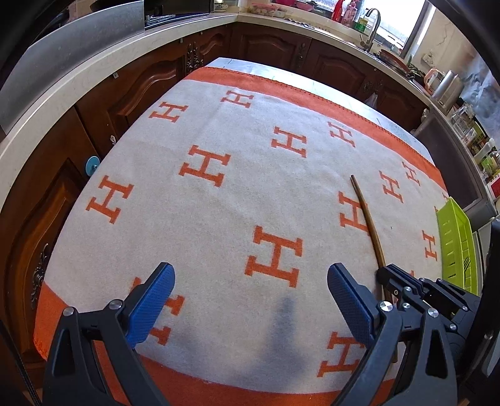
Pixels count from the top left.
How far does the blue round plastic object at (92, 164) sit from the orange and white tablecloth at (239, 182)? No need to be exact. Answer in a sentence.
The real-world distance between the orange and white tablecloth at (239, 182) and the blue round plastic object at (92, 164) is approximately 27 centimetres.
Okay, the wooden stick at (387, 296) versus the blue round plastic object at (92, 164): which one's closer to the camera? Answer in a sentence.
In the depth comparison of the wooden stick at (387, 296) and the blue round plastic object at (92, 164), the closer one is the wooden stick.
